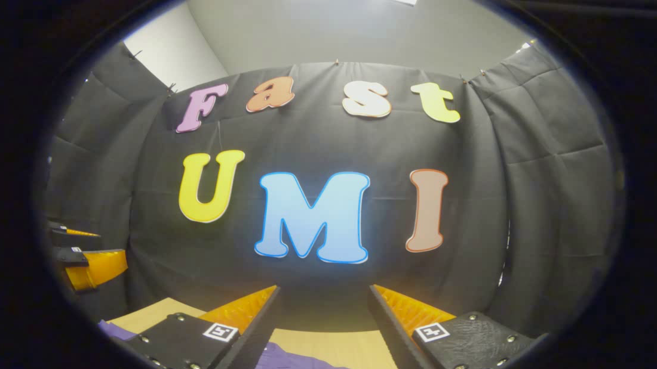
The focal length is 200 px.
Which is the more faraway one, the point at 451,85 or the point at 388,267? point at 451,85
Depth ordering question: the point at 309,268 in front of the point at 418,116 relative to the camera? Yes.
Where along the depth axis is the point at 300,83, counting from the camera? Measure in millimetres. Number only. 806
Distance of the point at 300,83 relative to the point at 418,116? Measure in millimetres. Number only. 572
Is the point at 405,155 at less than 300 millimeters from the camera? No.
